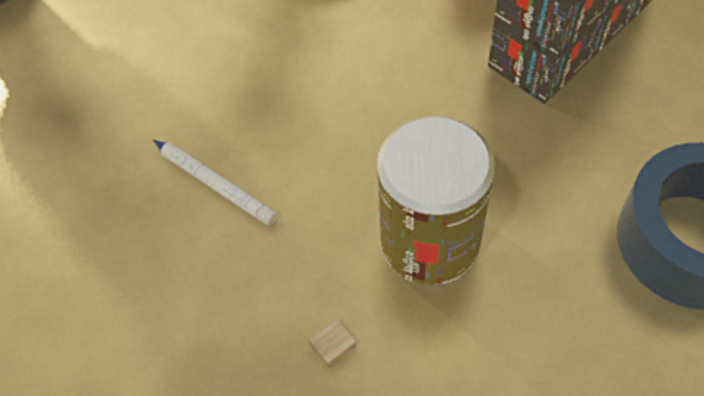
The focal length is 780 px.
(1) The can seen at (433, 198) — depth? Reply in plain English.
Solution: The camera sees the can seen at (433, 198) at a depth of 47.2 cm.
(2) How far does point (460, 374) lie from the point of view of this shot? Reply in plain English.
Solution: From the look of it, point (460, 374) is 52.7 cm from the camera.
(3) Distance of the block seen at (332, 342) from camera < 100 cm? (Y/N)
Solution: Y
(4) Camera-to-point (370, 224) range? Reply in plain English.
Solution: The depth at point (370, 224) is 59.1 cm.
(5) farther from camera: point (675, 8) or point (533, 38)? Reply in plain English.
Solution: Depth comparison of point (675, 8) and point (533, 38): the farther is point (675, 8).
(6) From the camera, how far is point (691, 34)? Reply in plain English.
Solution: The depth of point (691, 34) is 67.3 cm.
